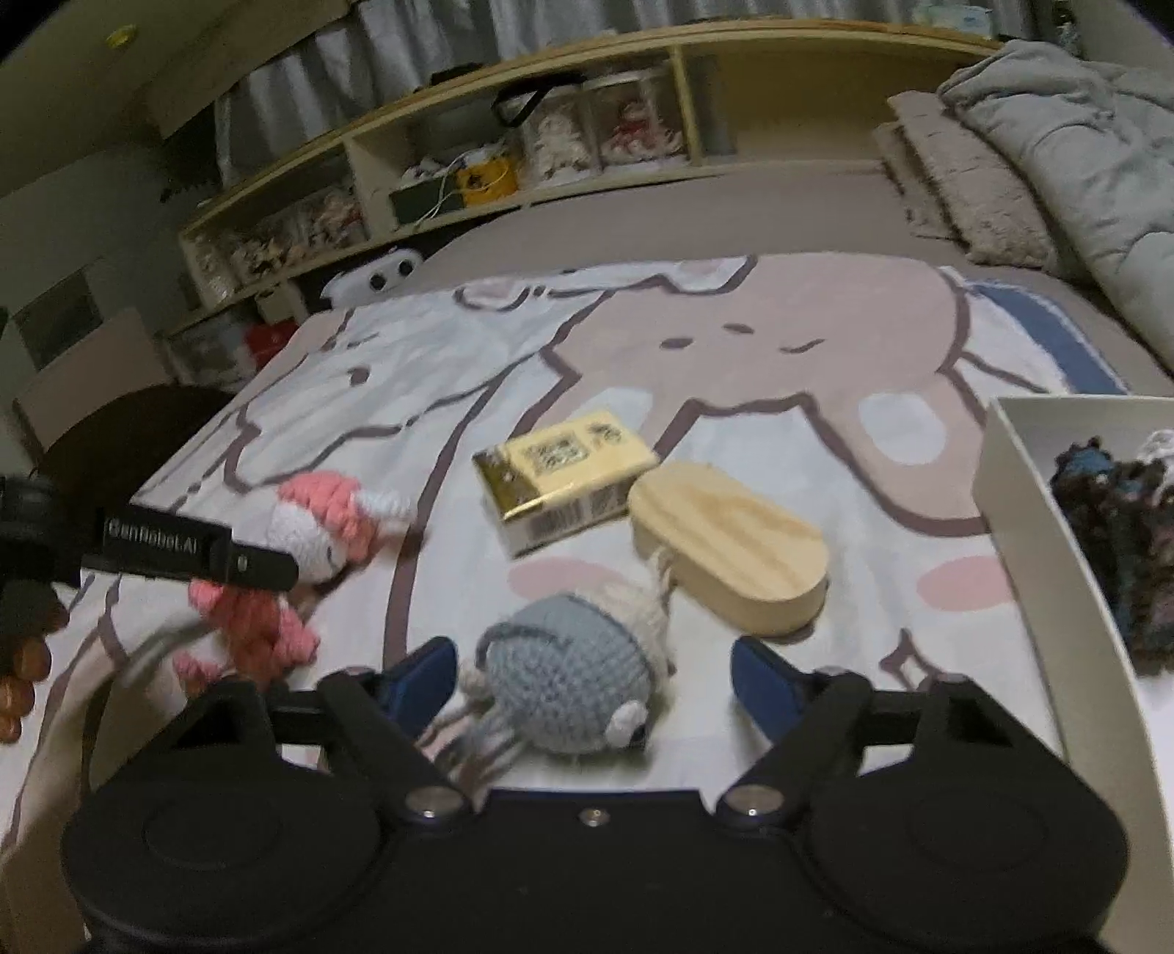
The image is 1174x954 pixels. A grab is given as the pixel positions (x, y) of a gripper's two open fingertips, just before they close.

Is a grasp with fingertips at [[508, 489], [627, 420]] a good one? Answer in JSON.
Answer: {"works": false, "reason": "finger_hits_object"}

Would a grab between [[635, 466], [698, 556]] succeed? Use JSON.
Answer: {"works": false, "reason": "too_narrow"}

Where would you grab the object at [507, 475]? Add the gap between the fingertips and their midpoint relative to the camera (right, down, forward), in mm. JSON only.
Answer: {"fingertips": [[590, 575], [704, 451]], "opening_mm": 88, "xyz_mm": [23, -1, 236]}

